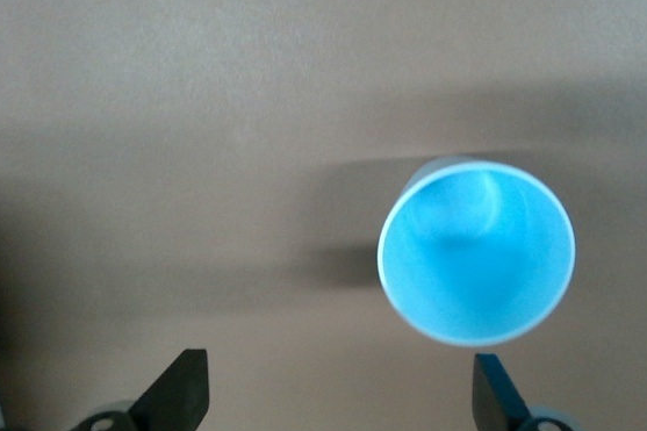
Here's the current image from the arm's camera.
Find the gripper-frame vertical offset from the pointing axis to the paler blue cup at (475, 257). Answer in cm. 3 up
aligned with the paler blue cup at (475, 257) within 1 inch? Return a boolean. False
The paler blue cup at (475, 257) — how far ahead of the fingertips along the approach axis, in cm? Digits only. 9
